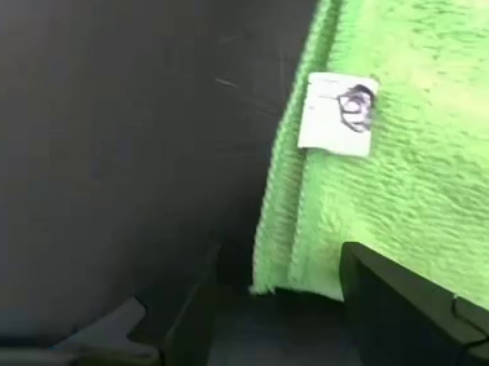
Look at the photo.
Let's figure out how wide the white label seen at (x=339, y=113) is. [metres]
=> Looks like 0.020 metres.
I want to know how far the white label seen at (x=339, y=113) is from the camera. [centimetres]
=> It's roughly 12.1 centimetres from the lens.
